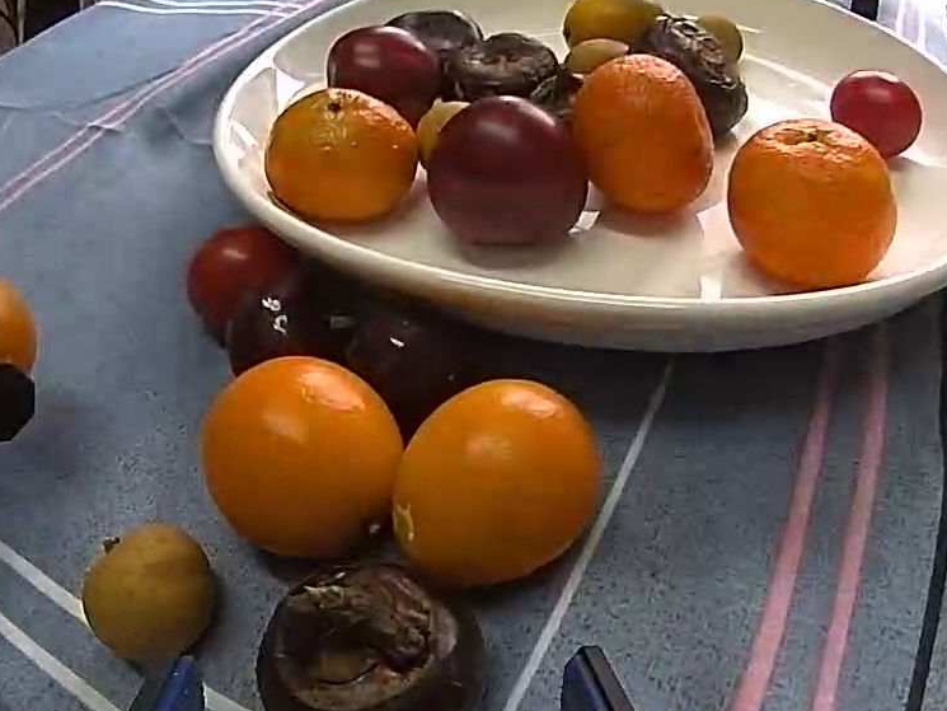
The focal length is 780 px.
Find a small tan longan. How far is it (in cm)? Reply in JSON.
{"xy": [148, 592], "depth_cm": 13.7}
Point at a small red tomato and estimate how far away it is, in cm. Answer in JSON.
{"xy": [876, 111], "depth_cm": 19.6}
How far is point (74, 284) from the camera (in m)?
0.236
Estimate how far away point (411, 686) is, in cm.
11.7
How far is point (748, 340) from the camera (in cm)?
14.6
